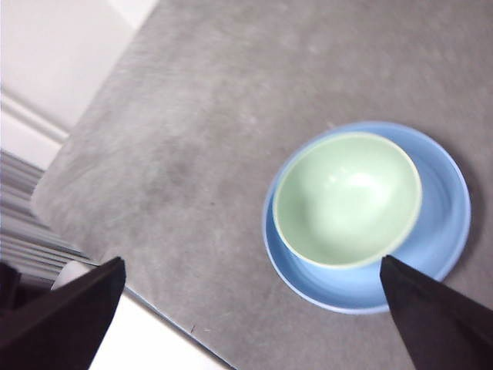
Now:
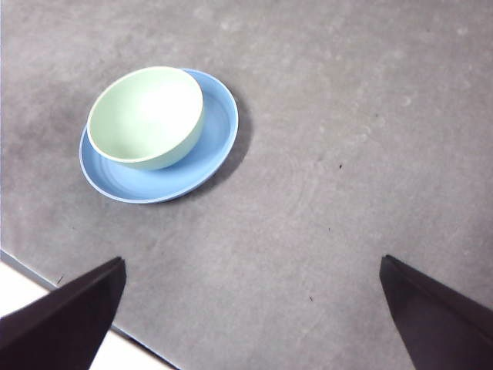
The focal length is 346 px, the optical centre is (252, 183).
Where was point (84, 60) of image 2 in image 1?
[189, 113]
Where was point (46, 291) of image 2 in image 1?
[182, 340]
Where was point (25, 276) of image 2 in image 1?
[163, 325]
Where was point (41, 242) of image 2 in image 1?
[174, 292]
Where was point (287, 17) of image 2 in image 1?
[381, 22]
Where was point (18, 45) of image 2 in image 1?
[136, 108]
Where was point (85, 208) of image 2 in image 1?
[205, 258]
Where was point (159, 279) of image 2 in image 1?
[279, 332]
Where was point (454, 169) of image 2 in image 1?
out of view
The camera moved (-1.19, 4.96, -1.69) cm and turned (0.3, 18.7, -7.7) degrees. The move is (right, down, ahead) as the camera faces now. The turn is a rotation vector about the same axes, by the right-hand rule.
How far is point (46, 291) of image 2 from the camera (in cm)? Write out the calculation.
Match in image 1: (182, 340)
Lens distortion: small
Without the rotation = (182, 340) rotated by (-0.3, -18.7, 7.7) degrees = (26, 345)
Disparity in y = 345 − 291 = 54 px
Pixels from centre = 345 − 183 = 162 px
Depth = (focal length × move down − pixels from centre × move ahead) ÷ disparity = (346 × 4.96 − 162 × (-1.69)) ÷ 54 = (1716.16 − (-273.78)) ÷ 54 = 1989.94 ÷ 54 = 36.9 cm
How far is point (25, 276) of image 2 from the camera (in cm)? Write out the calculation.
Match in image 1: (163, 325)
Lens distortion: small
Without the rotation = (163, 325) rotated by (-0.3, -18.7, 7.7) degrees = (3, 327)
Disparity in y = 327 − 276 = 51 px
Pixels from centre = 327 − 183 = 144 px
Depth = (focal length × move down − pixels from centre × move ahead) ÷ disparity = (346 × 4.96 − 144 × (-1.69)) ÷ 51 = (1716.16 − (-243.36)) ÷ 51 = 1959.52 ÷ 51 = 38.4 cm
